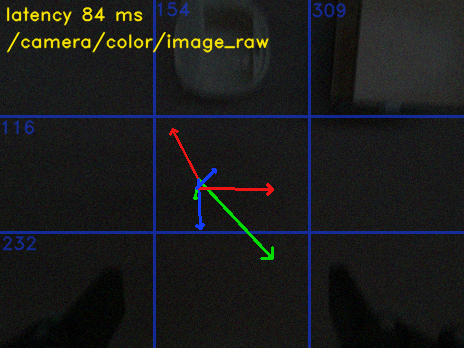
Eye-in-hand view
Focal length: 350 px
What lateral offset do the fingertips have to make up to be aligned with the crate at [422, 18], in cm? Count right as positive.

22.5

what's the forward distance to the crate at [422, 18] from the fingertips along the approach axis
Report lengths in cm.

30.7

